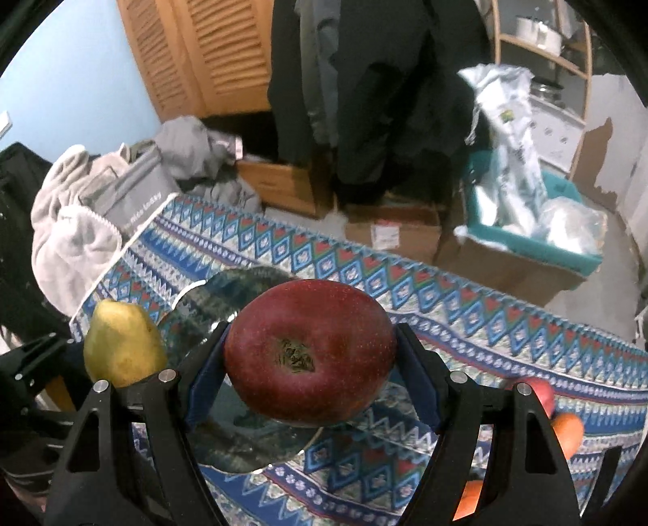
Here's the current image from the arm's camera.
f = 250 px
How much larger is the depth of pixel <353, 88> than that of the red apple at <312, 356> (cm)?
28.1 centimetres
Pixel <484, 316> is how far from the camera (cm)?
23.8 centimetres
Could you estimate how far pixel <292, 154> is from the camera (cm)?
57.6 centimetres
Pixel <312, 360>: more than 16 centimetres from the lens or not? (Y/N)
N
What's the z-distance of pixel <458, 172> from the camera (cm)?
46.7 centimetres
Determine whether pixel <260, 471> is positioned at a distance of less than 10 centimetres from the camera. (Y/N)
N
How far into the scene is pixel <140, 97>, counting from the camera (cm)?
72.0 centimetres
